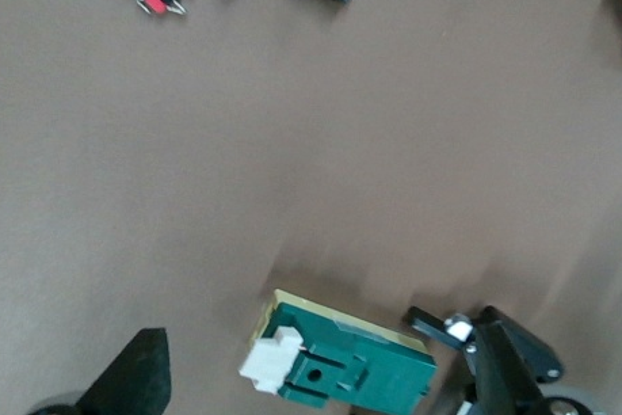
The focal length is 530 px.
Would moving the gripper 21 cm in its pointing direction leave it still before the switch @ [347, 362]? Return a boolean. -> False
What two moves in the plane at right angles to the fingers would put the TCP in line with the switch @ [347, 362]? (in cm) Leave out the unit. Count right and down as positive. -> (+0.7, +8.6)
